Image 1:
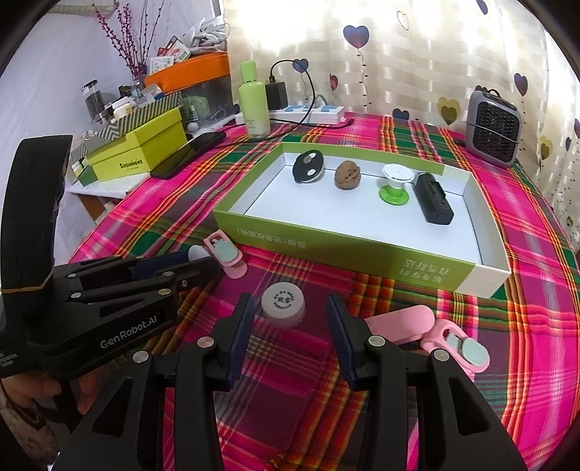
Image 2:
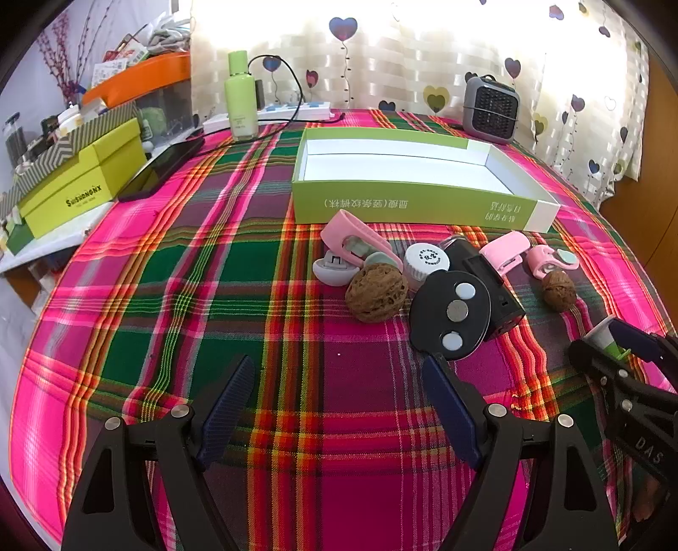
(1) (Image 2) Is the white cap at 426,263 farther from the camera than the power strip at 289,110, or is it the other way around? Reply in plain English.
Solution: My answer is the power strip.
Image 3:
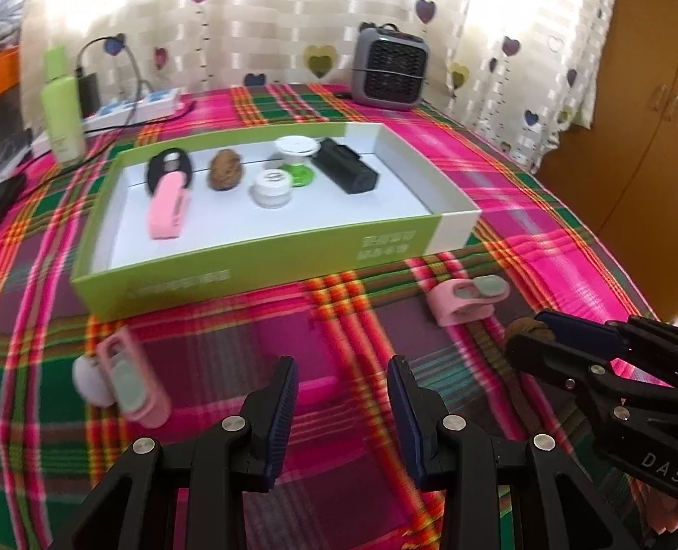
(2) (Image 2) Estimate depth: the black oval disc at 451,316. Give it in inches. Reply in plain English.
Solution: 4.4 in or so.
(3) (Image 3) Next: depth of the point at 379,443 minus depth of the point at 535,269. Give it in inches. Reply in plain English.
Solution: Looks like -3.7 in.
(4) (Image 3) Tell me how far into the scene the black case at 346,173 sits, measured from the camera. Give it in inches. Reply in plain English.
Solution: It's roughly 9.0 in from the lens.
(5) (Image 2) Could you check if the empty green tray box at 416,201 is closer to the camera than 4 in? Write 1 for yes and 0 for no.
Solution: 0
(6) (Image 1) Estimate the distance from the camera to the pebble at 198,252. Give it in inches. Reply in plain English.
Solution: 6.7 in from the camera.
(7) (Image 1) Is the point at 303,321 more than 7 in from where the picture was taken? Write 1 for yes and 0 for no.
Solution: 0
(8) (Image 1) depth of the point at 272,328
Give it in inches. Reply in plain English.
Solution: I'd estimate 5.5 in.
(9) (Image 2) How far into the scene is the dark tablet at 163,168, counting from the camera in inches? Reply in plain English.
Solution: 10.7 in, roughly.
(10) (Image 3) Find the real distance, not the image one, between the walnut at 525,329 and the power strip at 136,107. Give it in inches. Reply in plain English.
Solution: It's about 19.0 in.
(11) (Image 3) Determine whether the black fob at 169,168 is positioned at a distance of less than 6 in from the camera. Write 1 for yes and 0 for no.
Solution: 0
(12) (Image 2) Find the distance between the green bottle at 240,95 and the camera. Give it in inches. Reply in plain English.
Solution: I'd estimate 11.3 in.
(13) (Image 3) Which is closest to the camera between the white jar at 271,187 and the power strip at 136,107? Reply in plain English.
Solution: The white jar is nearer the lens.
